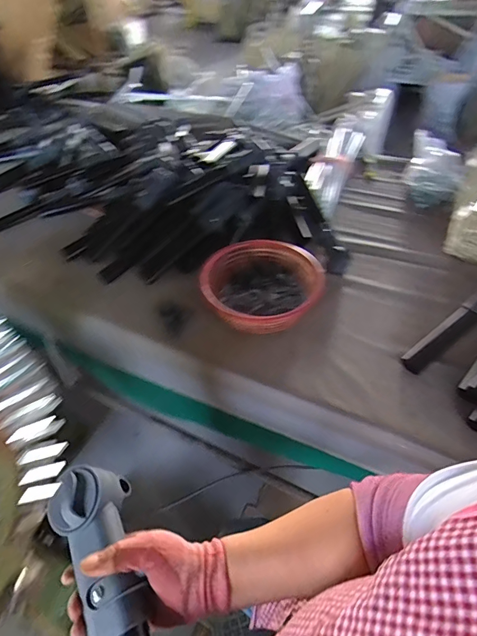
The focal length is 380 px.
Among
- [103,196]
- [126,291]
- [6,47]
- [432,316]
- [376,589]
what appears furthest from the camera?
[6,47]

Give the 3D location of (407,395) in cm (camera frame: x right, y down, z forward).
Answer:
(35.6, 16.3, 79.4)

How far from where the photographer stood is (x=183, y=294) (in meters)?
1.038

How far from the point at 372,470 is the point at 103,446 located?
1.025 m

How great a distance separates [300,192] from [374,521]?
3.562 feet

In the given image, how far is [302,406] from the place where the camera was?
2.679 ft

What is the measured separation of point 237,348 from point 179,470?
0.744m

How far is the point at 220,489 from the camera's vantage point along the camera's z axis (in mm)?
1368

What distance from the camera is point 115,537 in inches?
15.21

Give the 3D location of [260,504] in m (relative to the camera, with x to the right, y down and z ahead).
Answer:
(0.078, 0.663, 1.345)

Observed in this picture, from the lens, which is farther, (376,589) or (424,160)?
(424,160)

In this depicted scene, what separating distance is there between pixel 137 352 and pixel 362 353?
1.896ft

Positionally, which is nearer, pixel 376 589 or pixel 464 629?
pixel 464 629

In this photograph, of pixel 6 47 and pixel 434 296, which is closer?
pixel 434 296

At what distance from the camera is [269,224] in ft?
3.774

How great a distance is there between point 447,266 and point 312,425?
64.9cm

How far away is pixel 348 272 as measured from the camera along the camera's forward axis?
1.103m

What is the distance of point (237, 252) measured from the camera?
103.3cm

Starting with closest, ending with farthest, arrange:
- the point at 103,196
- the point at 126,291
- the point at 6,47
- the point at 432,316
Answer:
1. the point at 432,316
2. the point at 126,291
3. the point at 103,196
4. the point at 6,47

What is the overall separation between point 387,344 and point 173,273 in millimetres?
609

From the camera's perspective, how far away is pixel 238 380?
2.842 feet

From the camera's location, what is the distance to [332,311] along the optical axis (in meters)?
0.981

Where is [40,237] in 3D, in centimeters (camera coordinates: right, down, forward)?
(-66.7, -27.0, 127.4)
